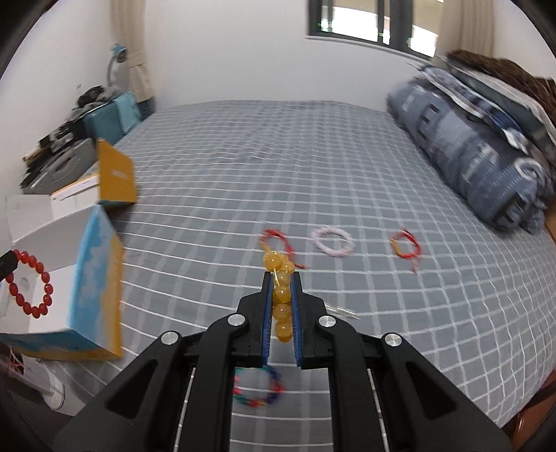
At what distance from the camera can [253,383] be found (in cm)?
20.8

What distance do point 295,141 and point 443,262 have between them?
633 mm

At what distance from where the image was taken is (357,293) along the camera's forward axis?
30.2cm

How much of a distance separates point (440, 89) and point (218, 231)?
0.987 meters

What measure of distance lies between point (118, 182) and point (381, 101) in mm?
1235

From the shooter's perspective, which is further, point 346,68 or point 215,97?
point 215,97

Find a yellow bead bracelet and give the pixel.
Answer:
(280, 295)

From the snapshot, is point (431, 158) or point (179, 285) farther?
point (431, 158)

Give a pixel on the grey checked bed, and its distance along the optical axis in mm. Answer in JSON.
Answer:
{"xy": [313, 167], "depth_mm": 612}

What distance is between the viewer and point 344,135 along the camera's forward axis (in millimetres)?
797

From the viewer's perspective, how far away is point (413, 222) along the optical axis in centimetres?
42.4

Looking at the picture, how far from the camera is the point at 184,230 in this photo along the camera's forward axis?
0.398 m

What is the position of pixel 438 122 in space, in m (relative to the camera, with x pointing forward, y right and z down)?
(0.557, 0.559, -0.378)

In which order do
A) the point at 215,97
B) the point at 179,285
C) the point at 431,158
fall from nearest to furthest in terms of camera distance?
the point at 179,285, the point at 431,158, the point at 215,97

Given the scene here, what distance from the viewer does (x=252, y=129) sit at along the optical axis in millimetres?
833

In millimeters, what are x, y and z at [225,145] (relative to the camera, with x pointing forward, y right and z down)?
(724, -212, -295)

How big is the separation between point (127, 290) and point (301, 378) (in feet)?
1.021

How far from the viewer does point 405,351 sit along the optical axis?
5.4 centimetres

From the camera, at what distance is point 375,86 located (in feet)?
2.954
